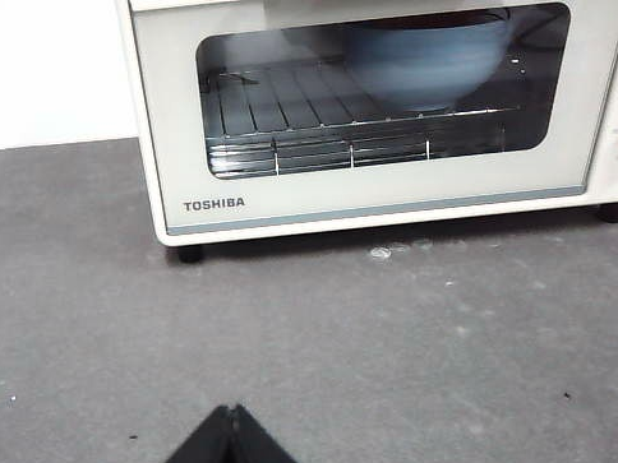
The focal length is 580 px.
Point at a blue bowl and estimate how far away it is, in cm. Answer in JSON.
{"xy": [414, 69], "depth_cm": 36.4}
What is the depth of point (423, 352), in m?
0.33
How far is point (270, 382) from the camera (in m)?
0.31
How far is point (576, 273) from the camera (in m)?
0.38
